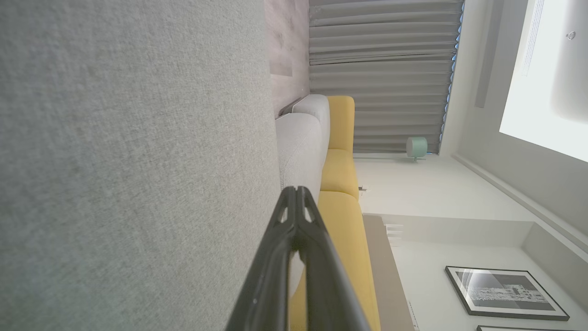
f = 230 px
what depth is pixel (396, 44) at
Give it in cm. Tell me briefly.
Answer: The camera sees pixel (396, 44) at a depth of 305.1 cm.
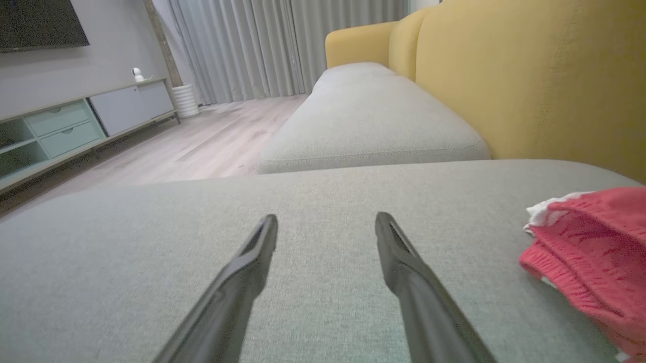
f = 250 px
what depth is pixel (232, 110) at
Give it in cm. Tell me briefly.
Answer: The camera sees pixel (232, 110) at a depth of 310.4 cm.
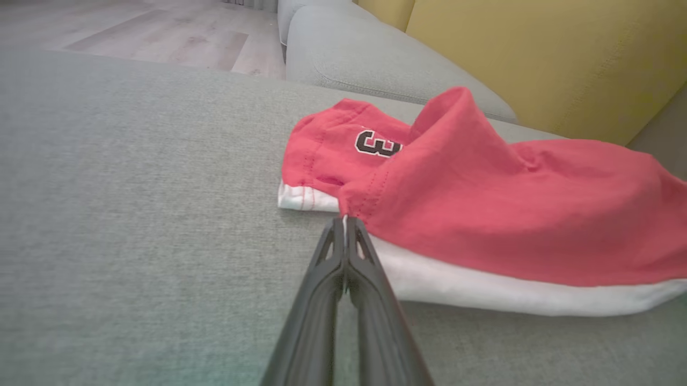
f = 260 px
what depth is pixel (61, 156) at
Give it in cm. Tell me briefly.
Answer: The camera sees pixel (61, 156) at a depth of 13.9 cm.
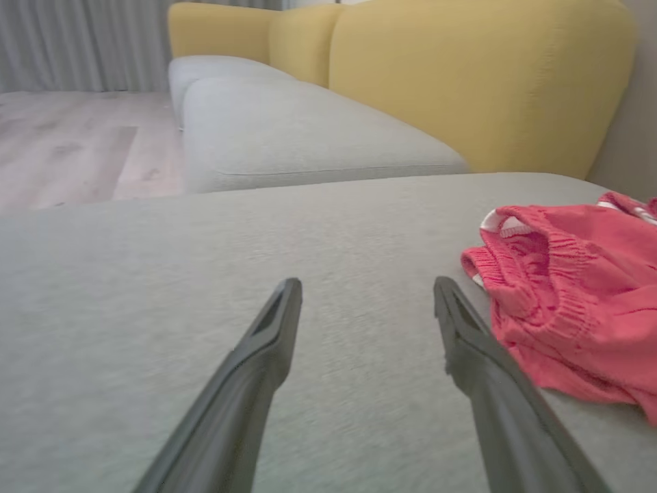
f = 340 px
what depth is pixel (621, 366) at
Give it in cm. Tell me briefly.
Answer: The camera sees pixel (621, 366) at a depth of 14.4 cm.
